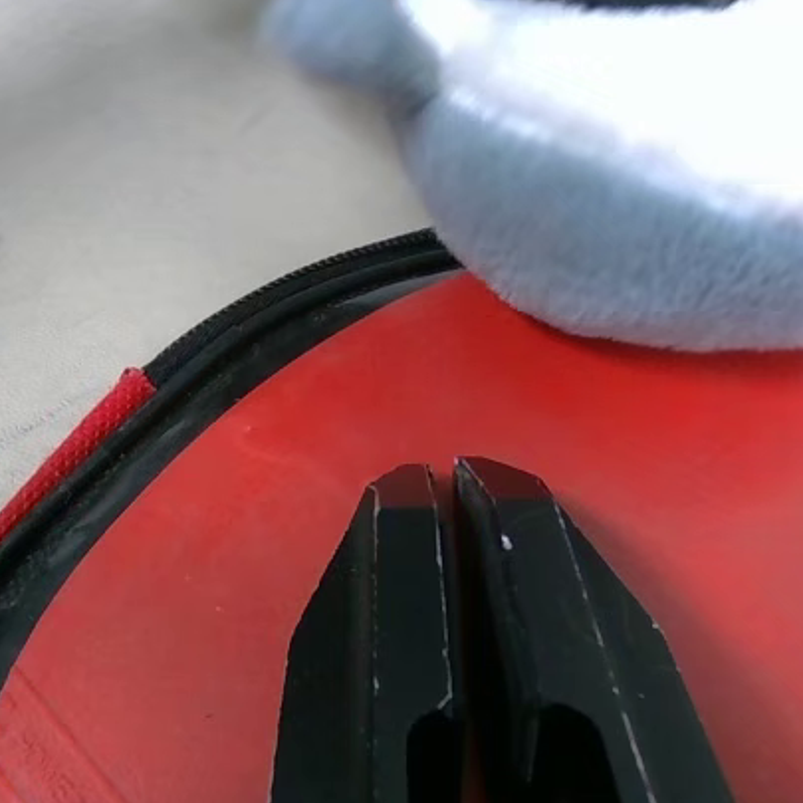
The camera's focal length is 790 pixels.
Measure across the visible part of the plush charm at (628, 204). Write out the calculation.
True size ≈ 4.2 cm
Opposite edges: (628, 6), (628, 340)
Apparent size = 340 - 6 = 334 px
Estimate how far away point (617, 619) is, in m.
0.069
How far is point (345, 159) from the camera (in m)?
0.169
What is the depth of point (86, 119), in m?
0.178
